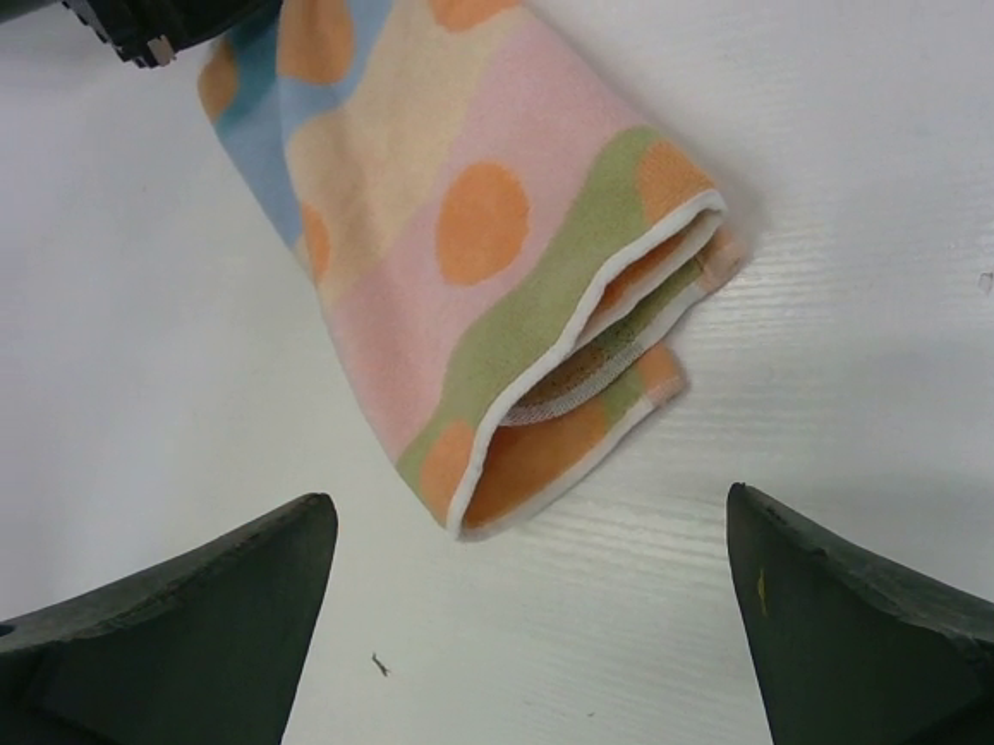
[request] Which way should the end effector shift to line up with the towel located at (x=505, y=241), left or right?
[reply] Left.
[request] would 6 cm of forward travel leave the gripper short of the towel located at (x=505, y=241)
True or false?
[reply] True.
